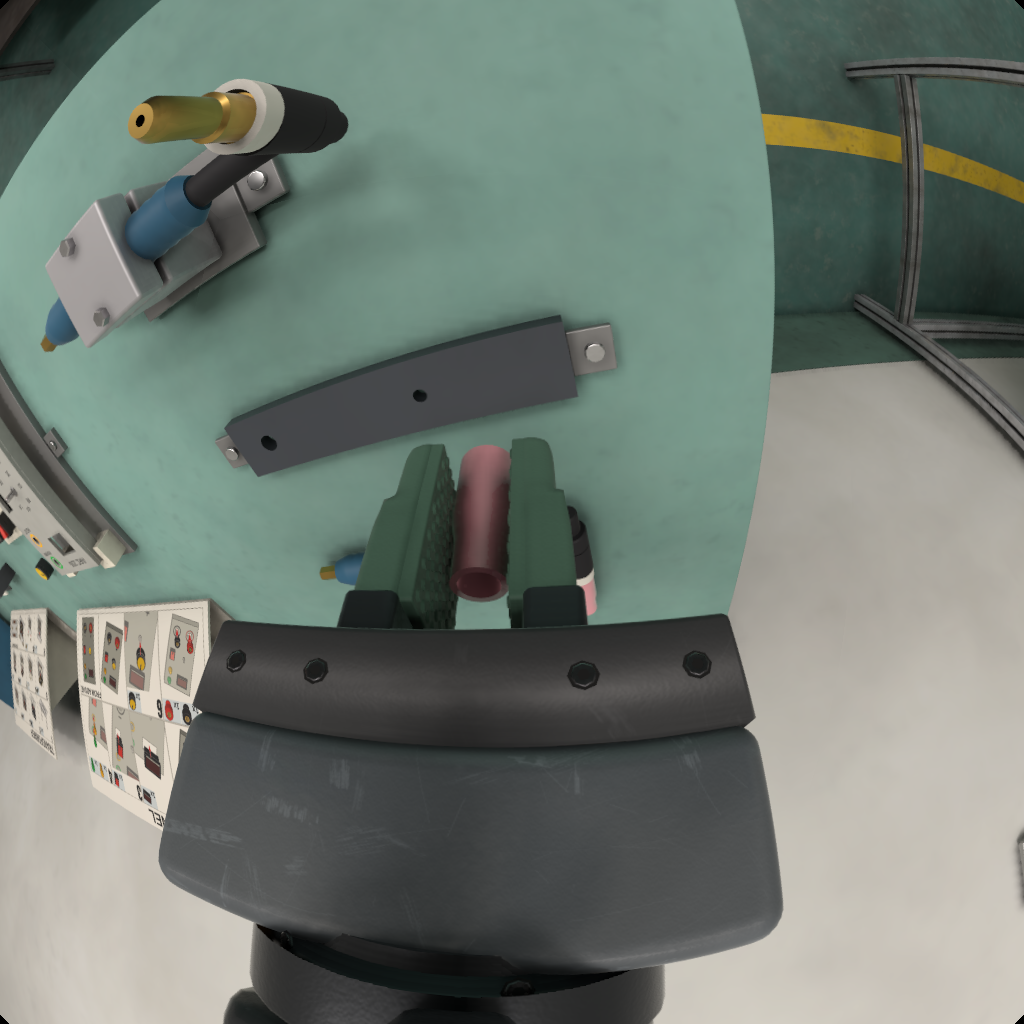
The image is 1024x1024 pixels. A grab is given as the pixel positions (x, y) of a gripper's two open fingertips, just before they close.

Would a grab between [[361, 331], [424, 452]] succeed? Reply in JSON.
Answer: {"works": true}

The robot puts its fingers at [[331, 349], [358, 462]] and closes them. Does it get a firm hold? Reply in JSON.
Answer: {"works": true}

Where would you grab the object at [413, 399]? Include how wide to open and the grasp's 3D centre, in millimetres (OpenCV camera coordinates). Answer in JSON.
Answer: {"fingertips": [[354, 348], [402, 446]], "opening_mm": 63, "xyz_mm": [-69, -58, 214]}

